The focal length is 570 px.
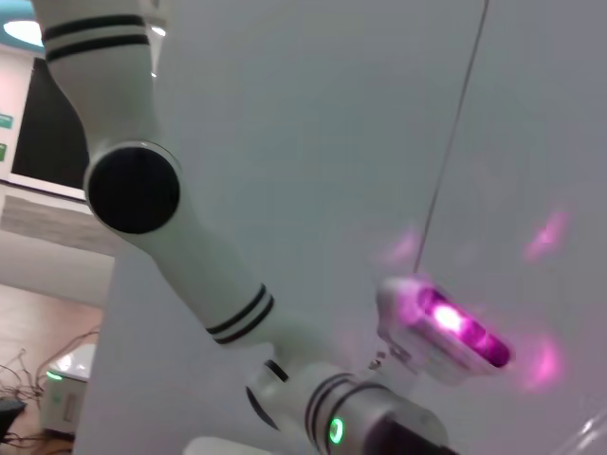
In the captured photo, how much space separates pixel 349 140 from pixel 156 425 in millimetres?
452

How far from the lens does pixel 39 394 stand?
2.450 metres

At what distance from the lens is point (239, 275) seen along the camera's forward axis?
17.28 inches

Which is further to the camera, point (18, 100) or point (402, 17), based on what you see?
point (18, 100)

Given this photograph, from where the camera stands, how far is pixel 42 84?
5.497m

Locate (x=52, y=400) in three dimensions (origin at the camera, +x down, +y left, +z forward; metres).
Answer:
(0.605, 0.910, 2.051)

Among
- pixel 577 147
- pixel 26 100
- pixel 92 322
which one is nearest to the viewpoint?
pixel 577 147

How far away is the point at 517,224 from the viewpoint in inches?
28.17

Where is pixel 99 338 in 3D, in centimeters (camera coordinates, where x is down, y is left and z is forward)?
(14.6, 28.1, 77.2)

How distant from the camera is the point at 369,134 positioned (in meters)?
0.722

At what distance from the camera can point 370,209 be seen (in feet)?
2.389

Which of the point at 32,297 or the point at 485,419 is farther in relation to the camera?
the point at 32,297

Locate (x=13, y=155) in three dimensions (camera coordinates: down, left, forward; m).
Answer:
(-0.708, 2.847, 5.577)

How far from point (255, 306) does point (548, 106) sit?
468 mm

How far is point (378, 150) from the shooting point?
0.723 meters

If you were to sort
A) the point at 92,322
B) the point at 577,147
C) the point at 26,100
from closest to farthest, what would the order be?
the point at 577,147 < the point at 92,322 < the point at 26,100

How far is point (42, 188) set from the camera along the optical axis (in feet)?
18.377

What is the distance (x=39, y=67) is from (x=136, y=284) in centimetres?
553.4

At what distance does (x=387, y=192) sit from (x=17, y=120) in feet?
18.743

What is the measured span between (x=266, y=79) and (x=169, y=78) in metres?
0.125

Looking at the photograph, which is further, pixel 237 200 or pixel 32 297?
pixel 32 297

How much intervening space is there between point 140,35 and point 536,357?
604 mm

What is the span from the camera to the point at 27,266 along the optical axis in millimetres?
4347
